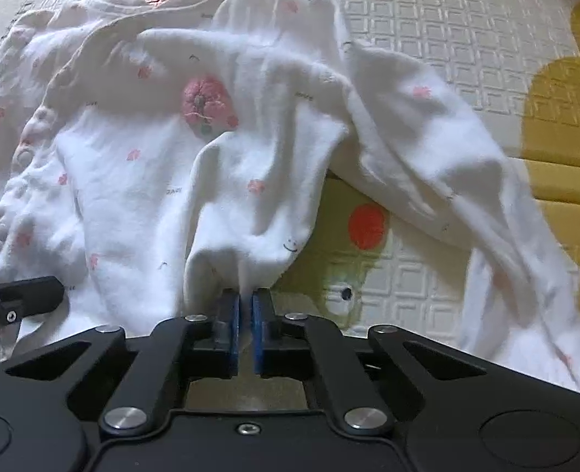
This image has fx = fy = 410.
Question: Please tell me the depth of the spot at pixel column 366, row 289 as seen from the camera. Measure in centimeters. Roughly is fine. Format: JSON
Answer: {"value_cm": 18}

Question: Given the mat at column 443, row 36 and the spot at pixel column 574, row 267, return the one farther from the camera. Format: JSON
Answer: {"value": "mat at column 443, row 36"}

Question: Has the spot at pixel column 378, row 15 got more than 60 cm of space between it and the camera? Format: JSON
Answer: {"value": false}

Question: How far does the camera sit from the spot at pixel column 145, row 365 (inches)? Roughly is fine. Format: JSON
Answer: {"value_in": 3}

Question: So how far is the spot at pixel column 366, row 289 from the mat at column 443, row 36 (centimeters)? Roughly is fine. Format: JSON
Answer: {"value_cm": 17}

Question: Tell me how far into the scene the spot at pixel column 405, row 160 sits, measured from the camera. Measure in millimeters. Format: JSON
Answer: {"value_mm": 170}

